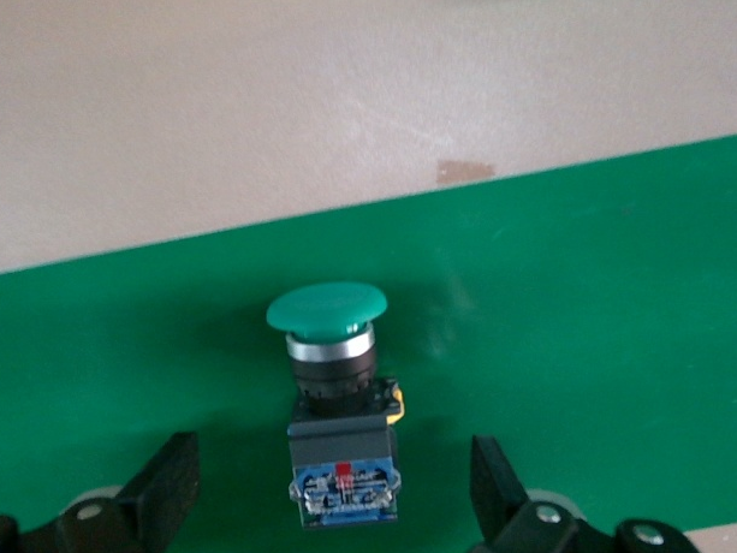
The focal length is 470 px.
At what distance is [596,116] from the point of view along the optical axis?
230mm

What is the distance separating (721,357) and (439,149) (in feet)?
0.483

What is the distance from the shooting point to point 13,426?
0.171m

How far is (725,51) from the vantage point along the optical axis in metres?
0.226

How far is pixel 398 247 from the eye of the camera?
166mm

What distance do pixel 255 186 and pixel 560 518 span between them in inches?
7.54

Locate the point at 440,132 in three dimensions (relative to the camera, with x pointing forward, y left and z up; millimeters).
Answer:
(230, -36, 71)

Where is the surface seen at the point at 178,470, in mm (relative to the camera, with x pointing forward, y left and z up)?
(135, 55, -57)

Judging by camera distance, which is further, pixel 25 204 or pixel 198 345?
pixel 25 204

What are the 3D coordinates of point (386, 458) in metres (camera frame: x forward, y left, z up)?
(0.142, -0.006, -0.056)

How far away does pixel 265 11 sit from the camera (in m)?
0.223

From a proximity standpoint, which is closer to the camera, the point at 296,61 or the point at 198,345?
the point at 198,345

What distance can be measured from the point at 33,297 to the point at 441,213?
14.9 centimetres

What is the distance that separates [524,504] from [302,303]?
8.7 cm

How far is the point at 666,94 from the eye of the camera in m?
0.229

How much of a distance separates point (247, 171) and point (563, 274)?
0.155 m

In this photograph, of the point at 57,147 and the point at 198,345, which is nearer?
the point at 198,345

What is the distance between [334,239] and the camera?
16.5cm

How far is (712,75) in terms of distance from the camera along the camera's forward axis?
22.8 centimetres

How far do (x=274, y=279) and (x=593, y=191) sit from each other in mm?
117

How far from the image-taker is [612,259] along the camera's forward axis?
0.167 metres
